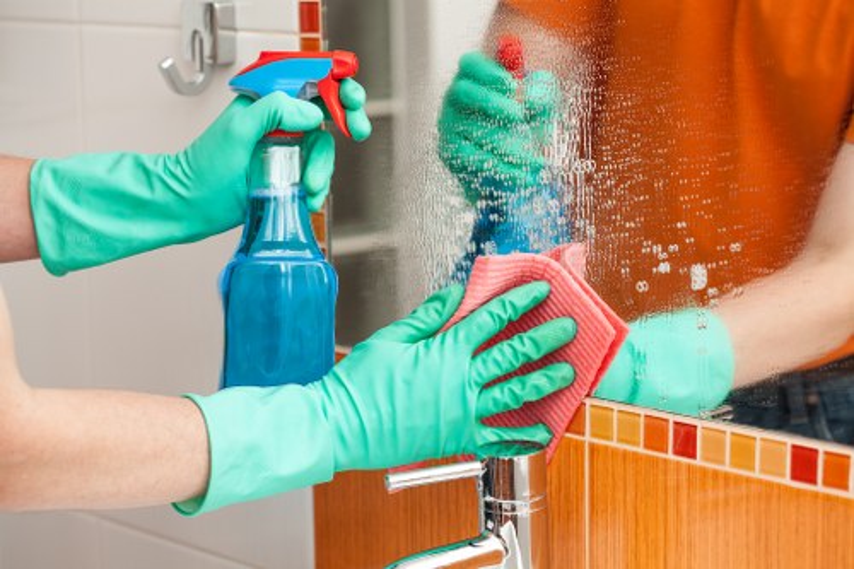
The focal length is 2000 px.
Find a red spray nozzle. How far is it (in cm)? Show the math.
Pixel: (301, 77)
Opposite edges: (234, 76), (352, 76)
Apparent size = 352 - 234 = 118 px
Physical size ~ 8.8 cm
Distance from the camera = focal length * physical size / apparent size = 2000 * 8.8 / 118 = 149.2 cm
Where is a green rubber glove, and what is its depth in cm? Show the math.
Pixel: (385, 402)
Opposite edges: (176, 504), (573, 334)
Apparent size = sqrt((573 - 176)**2 + (504 - 334)**2) = 432 px
Physical size ~ 30.7 cm
Distance from the camera = focal length * physical size / apparent size = 2000 * 30.7 / 432 = 142.1 cm
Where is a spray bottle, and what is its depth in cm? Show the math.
Pixel: (282, 240)
Opposite edges: (272, 383), (296, 52)
Apparent size = sqrt((296 - 272)**2 + (383 - 52)**2) = 332 px
Physical size ~ 25.0 cm
Distance from the camera = focal length * physical size / apparent size = 2000 * 25.0 / 332 = 150.6 cm
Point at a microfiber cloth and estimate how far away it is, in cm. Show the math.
Pixel: (555, 305)
Opposite edges: (526, 253), (554, 453)
Apparent size = sqrt((554 - 526)**2 + (453 - 253)**2) = 202 px
Physical size ~ 14.6 cm
Distance from the camera = focal length * physical size / apparent size = 2000 * 14.6 / 202 = 144.6 cm
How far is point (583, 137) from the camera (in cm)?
146.7
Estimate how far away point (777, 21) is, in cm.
134.4
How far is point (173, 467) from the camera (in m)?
1.372
